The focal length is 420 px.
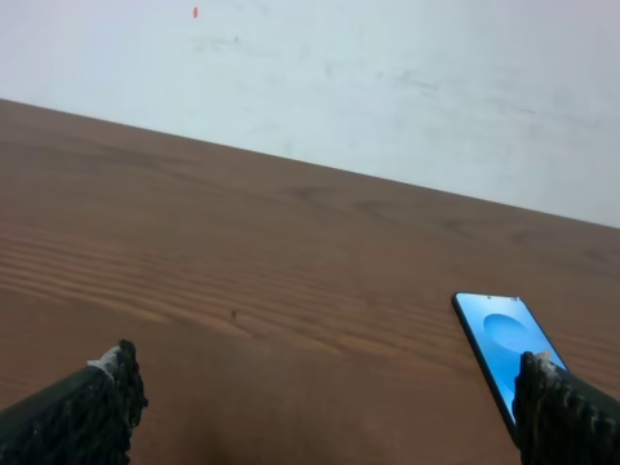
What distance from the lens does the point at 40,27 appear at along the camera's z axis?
1.805 feet

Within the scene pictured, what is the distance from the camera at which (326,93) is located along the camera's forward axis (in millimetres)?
561

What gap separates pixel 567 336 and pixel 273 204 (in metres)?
0.331

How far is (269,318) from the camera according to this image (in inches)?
13.19

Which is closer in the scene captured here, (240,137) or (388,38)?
(388,38)

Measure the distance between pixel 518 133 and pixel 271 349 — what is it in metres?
0.465

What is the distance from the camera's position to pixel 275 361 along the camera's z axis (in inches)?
11.86

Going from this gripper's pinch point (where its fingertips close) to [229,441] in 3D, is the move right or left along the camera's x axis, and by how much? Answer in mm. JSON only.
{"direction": "left", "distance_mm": 51}

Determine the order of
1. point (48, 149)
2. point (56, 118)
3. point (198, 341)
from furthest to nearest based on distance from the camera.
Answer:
1. point (56, 118)
2. point (48, 149)
3. point (198, 341)

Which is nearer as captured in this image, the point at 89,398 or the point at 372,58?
the point at 89,398

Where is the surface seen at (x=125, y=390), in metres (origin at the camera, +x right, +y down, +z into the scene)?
(-0.041, 0.036, 0.096)

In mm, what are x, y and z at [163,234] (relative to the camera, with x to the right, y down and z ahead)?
(-138, 2, 404)

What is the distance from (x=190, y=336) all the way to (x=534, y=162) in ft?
1.719

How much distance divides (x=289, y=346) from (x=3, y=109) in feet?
1.752

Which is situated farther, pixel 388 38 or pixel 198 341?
pixel 388 38

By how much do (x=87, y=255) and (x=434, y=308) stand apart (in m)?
0.307

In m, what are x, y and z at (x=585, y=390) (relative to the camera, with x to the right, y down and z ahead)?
(0.052, 0.030, 0.075)

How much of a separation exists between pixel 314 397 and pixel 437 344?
12.0cm

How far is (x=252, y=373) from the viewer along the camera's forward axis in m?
0.289

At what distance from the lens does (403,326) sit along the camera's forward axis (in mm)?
354

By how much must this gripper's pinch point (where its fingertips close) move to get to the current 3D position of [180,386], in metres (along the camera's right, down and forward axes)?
(-0.087, 0.065, 0.176)

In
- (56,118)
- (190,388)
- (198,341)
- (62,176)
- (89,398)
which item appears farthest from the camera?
(56,118)

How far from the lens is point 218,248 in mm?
401

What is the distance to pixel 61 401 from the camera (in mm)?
77

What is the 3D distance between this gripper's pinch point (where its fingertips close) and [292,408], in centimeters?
19.4

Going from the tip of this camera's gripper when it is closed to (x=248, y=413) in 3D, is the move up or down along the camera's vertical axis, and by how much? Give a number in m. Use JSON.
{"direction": "down", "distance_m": 0.079}

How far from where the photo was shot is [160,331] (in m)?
0.307
